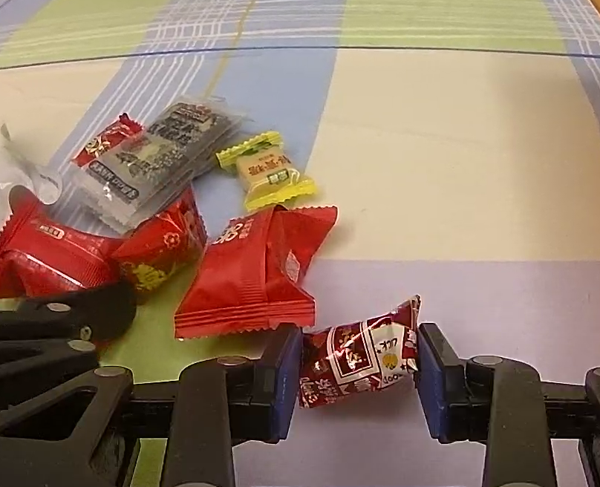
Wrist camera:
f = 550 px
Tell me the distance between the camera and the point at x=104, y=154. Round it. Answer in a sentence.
The camera sees the point at x=104, y=154 at a depth of 25 centimetres.
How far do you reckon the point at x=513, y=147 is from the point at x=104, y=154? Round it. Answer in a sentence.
A string stretched from the point at x=513, y=147 to the point at x=104, y=154 would measure 19 centimetres.
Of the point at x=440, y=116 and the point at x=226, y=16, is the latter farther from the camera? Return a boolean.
True
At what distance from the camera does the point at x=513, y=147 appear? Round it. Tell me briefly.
The depth at the point at x=513, y=147 is 25 centimetres.
